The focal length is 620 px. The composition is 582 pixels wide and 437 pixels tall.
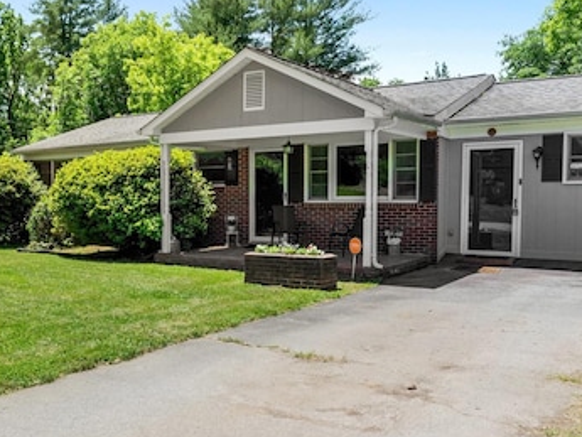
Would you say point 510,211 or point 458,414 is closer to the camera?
point 458,414

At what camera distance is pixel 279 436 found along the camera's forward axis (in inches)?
151

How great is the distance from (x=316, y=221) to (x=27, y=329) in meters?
8.04

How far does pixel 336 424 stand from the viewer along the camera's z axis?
161 inches

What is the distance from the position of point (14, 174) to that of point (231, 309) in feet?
35.9

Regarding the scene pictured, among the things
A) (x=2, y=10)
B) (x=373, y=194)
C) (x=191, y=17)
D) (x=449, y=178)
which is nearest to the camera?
(x=373, y=194)

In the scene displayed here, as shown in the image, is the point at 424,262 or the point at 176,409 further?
the point at 424,262

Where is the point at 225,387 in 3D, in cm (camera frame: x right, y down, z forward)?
(-51, 128, 473)

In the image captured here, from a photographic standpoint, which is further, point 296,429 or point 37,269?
point 37,269

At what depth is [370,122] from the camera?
10.6m

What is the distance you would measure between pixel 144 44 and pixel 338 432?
29060mm

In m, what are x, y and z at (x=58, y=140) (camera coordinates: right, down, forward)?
(-7.19, -2.41, 18.39)

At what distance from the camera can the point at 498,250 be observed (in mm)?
12659

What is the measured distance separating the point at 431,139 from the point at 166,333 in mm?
7500

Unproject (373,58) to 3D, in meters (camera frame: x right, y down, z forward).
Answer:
(4.58, -9.13, 36.39)

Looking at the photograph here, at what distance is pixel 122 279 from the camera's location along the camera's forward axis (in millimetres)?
9805

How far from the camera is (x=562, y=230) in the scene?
12.1m

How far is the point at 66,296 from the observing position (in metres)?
8.09

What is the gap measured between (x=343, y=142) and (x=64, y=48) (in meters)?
29.8

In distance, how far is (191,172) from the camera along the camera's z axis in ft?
43.8

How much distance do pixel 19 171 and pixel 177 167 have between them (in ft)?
18.9

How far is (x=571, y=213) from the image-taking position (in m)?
12.1

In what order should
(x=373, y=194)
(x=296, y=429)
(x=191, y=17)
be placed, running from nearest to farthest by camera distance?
1. (x=296, y=429)
2. (x=373, y=194)
3. (x=191, y=17)
